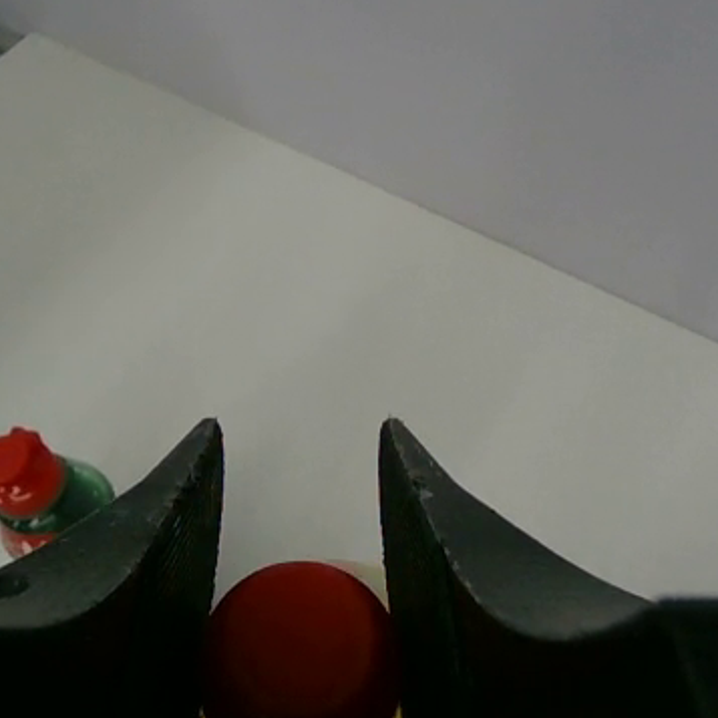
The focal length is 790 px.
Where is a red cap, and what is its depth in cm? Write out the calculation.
Position in the image: (302, 658)
Edges: (206, 671), (395, 671)
Span in pixels = 395 − 206 = 189 px
Real span ≈ 2.6 cm
Distance from the camera = focal length × real span ÷ span in pixels = 790 × 2.6 ÷ 189 = 10.9 cm
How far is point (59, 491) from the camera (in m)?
0.321
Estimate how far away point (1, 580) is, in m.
0.078
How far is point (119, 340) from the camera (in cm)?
57.8
